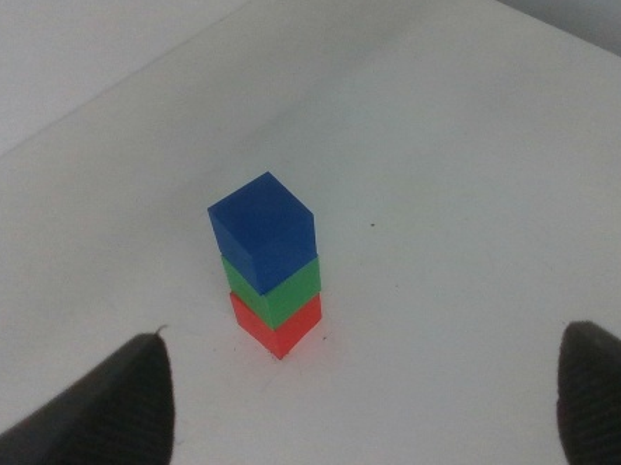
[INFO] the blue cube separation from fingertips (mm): 305
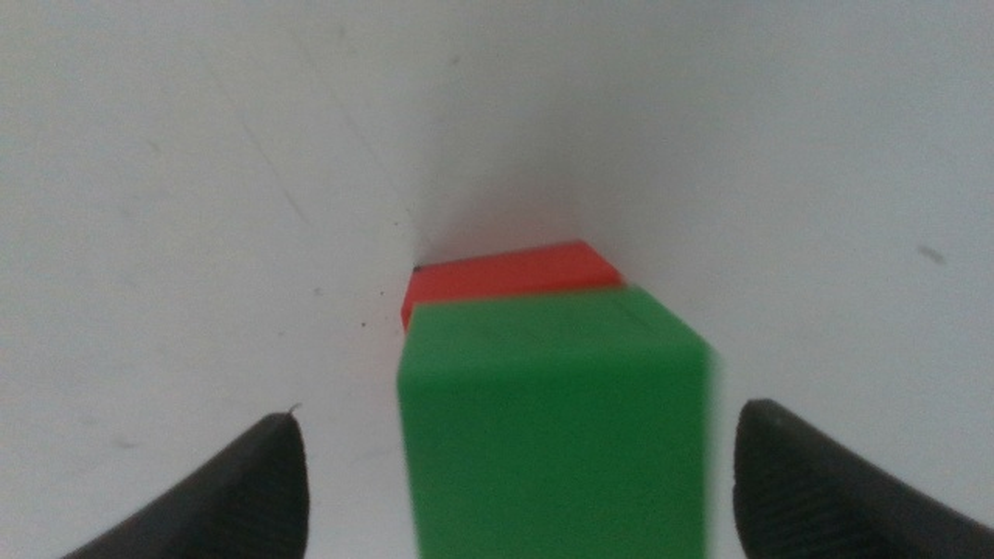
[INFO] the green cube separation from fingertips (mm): 12
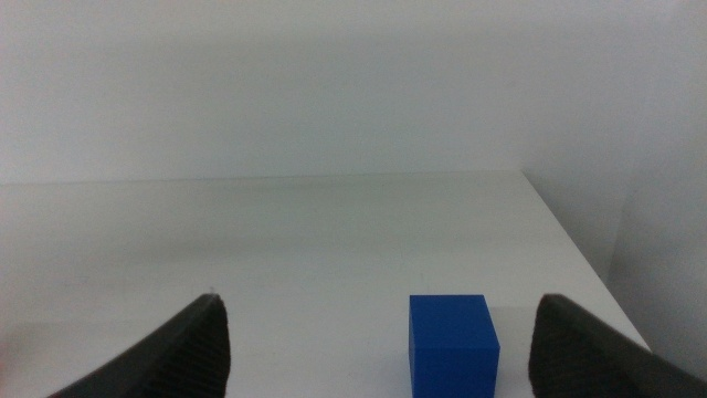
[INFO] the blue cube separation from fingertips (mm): 191
